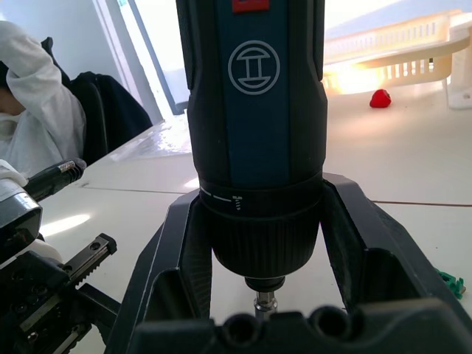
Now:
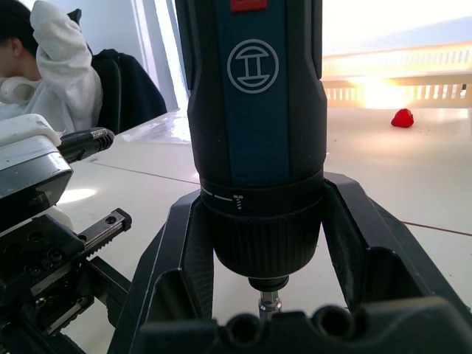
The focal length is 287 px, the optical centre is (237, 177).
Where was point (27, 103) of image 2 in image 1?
[11, 138]
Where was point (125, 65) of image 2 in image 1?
[104, 85]
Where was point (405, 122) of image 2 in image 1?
[383, 103]
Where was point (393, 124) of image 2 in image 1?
[371, 105]
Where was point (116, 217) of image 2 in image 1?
[100, 243]
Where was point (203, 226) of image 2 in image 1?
on the gripper
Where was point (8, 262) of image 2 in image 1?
out of view
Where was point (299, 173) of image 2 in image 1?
on the gripper
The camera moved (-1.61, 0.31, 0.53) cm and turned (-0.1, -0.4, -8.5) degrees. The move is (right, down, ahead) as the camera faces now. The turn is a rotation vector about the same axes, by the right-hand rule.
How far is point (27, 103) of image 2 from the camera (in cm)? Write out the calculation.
Match in image 1: (11, 138)
Lens distortion: too large to triangulate
Depth ≈ 81.2 cm
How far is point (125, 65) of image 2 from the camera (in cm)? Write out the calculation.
Match in image 1: (104, 85)
Lens distortion: small
With the camera's turn undone = (104, 85) rotated by (0.1, 0.4, 8.5) degrees = (121, 66)
Shift in x = 121 − 125 = -4 px, too small to triangulate
Depth ≈ 92.0 cm
